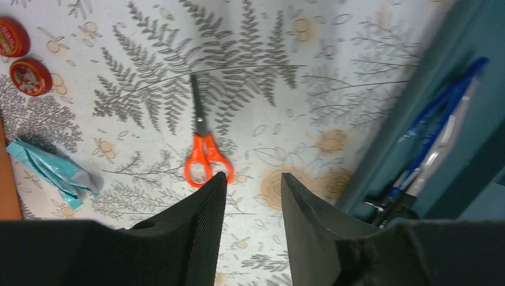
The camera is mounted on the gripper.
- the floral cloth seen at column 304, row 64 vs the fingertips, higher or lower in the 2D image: higher
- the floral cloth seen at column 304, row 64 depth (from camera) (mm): 170
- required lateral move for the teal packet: left
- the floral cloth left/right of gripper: right
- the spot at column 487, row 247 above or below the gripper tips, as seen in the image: below
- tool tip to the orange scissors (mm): 68
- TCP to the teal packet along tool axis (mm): 39
